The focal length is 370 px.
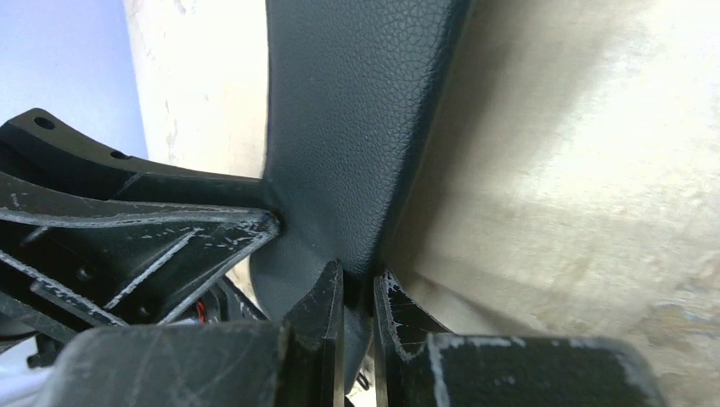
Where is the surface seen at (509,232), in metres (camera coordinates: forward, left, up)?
(0.122, -0.047, -0.008)

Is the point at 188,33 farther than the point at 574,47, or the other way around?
the point at 188,33

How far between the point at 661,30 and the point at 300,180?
124 millimetres

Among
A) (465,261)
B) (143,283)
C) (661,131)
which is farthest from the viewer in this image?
(143,283)

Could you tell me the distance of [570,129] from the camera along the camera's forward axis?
0.334ft

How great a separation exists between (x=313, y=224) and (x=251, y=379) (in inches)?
4.97

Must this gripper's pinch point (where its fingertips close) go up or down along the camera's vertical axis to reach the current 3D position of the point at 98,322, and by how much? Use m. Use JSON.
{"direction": "down", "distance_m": 0.022}

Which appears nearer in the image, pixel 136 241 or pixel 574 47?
pixel 574 47

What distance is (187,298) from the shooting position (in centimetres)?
16.7

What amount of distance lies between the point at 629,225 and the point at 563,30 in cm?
5.5

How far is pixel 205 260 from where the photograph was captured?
0.546 ft

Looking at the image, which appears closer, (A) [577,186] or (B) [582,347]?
(B) [582,347]

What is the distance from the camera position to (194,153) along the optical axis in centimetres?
38.6

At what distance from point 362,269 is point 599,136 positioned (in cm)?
8.2

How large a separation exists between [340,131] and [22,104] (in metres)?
0.629

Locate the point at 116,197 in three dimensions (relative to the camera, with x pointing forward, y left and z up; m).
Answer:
(0.180, 0.124, 0.005)

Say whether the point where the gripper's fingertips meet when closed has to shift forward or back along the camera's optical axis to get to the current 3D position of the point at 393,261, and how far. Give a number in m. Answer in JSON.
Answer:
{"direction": "forward", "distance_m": 0.022}

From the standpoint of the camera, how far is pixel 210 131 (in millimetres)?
335

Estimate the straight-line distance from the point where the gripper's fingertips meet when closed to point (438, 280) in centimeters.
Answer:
3.1

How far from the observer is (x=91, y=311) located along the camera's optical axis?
15.1 centimetres

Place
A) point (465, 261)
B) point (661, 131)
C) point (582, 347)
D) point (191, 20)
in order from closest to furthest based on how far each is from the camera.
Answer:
point (582, 347) → point (661, 131) → point (465, 261) → point (191, 20)

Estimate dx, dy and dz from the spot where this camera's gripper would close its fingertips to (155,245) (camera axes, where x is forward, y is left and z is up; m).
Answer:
(0.009, 0.089, 0.010)

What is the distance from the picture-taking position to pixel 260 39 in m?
0.232

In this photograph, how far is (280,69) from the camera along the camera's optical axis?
154 mm

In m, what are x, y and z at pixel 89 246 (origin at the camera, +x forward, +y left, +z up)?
(0.151, 0.115, -0.016)

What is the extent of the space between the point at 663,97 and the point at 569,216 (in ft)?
0.121

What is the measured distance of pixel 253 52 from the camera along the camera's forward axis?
0.795ft
